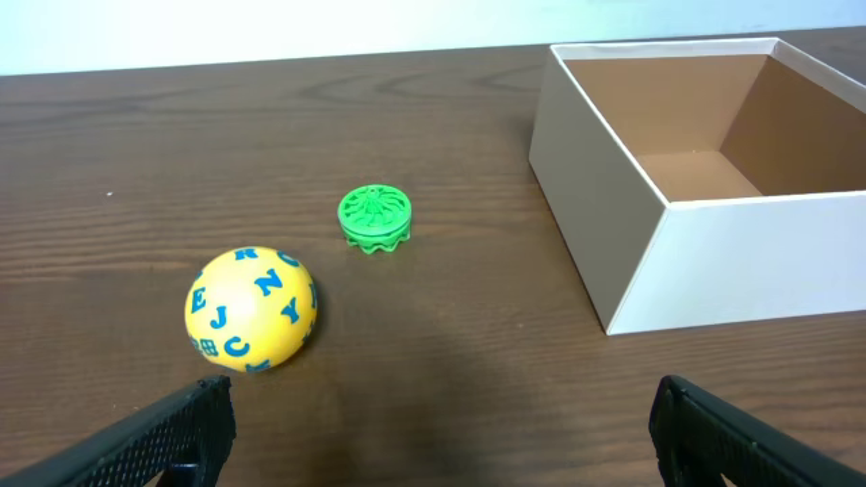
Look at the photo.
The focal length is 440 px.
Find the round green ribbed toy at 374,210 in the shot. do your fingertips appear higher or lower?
The fingertips are lower in the shot.
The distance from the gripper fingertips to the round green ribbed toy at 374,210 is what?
My estimate: 0.227 m.
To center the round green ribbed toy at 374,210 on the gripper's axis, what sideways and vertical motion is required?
Shift 0.044 m to the left and 0.043 m down.
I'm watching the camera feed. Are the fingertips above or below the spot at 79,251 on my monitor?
In the picture, the fingertips are below the spot at 79,251.
